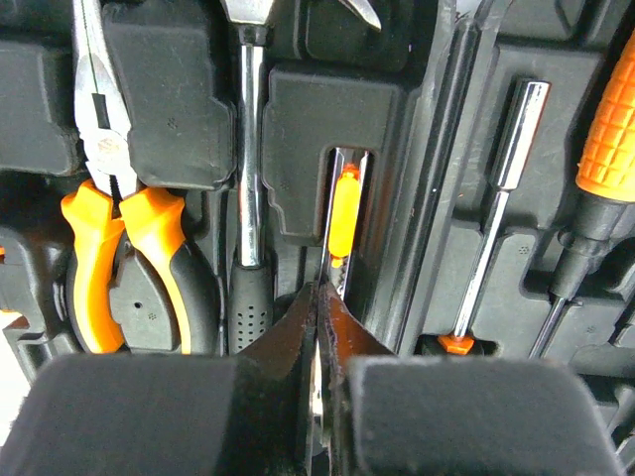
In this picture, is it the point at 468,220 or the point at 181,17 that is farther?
the point at 468,220

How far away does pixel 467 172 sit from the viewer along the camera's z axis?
5.18 inches

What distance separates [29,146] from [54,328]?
74mm

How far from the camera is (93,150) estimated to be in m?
0.13

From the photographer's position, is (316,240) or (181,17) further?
(316,240)

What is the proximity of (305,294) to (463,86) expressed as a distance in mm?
77

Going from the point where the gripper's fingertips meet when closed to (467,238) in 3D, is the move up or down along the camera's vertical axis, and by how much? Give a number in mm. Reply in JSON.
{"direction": "up", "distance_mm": 20}

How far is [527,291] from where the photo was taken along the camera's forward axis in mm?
149

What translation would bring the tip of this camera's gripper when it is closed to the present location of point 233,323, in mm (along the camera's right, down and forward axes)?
(-35, 15, 11)

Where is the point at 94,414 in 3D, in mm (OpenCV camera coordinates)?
(-18, 14, 31)

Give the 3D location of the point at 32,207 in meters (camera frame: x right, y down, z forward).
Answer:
(-0.102, -0.012, 0.136)

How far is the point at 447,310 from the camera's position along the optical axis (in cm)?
15.3

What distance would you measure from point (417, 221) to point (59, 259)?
0.13 m

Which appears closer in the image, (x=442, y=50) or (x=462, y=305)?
(x=442, y=50)

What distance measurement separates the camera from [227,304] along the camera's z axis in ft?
0.53

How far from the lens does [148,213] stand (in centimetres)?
13.3

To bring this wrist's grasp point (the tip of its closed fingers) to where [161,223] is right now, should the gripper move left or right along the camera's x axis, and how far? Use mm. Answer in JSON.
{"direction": "left", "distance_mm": 55}

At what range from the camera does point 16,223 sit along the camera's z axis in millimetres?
131

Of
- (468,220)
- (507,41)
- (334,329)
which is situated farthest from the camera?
(468,220)

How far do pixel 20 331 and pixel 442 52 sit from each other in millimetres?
179

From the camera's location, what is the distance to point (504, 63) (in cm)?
11.6

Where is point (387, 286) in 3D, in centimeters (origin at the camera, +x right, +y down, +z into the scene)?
(2.4, 1.6, 13.9)

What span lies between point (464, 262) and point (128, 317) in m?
0.14

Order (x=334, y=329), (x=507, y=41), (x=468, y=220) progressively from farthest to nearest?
1. (x=468, y=220)
2. (x=507, y=41)
3. (x=334, y=329)

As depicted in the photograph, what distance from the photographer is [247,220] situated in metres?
0.14

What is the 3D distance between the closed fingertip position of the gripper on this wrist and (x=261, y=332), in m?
0.03

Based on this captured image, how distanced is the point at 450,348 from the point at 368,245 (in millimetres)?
60
